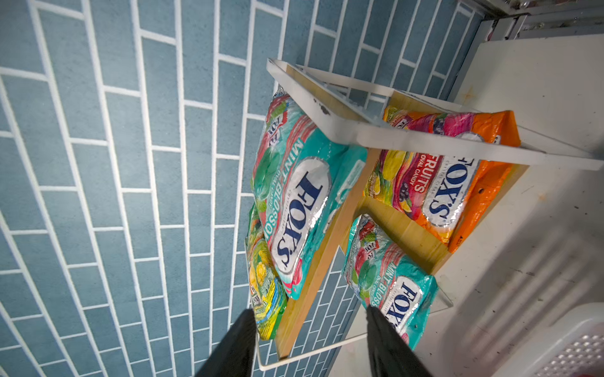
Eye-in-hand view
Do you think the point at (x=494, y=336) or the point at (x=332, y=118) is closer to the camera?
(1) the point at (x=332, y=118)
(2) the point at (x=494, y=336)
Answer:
(1) the point at (x=332, y=118)
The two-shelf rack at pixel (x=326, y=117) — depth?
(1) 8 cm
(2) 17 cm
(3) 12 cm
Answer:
(3) 12 cm
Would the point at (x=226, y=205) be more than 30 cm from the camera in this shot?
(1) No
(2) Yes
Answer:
(2) Yes
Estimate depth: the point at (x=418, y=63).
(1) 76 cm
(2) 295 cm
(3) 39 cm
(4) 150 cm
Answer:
(3) 39 cm
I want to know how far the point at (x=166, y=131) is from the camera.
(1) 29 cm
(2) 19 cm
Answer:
(1) 29 cm
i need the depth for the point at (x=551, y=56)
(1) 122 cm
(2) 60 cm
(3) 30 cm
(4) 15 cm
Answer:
(3) 30 cm
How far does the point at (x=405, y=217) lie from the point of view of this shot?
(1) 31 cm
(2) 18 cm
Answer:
(1) 31 cm
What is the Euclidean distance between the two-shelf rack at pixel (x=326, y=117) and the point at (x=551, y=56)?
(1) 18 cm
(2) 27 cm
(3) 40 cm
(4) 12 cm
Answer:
(3) 40 cm
